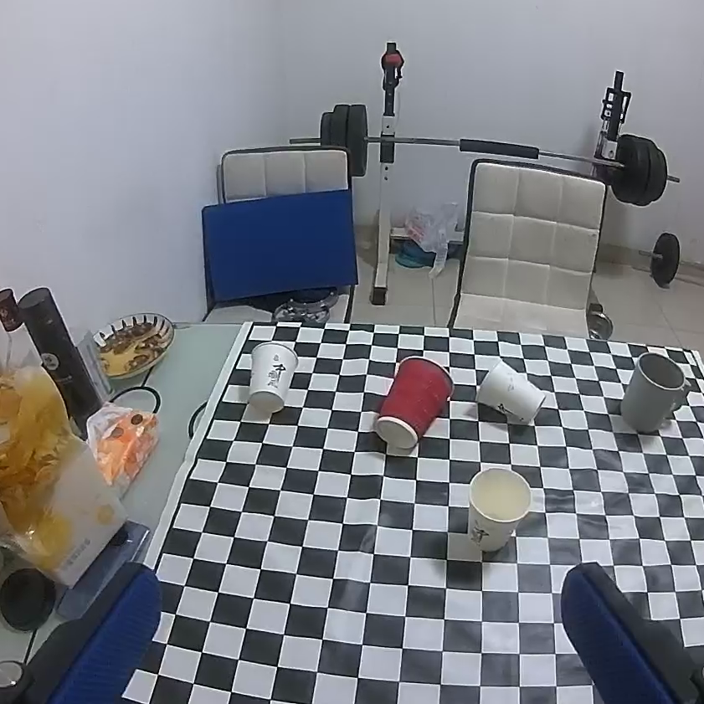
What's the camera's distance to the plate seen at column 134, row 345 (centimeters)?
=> Estimated at 87.3 cm.
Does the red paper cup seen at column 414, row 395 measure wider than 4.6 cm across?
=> yes
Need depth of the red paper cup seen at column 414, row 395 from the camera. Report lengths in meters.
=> Roughly 0.695 m from the viewpoint.
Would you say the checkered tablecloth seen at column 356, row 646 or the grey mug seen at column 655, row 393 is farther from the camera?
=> The grey mug.
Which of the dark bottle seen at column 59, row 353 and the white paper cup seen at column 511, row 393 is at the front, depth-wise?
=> It's the dark bottle.
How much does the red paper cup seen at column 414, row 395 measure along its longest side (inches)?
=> 5.4 in end to end.
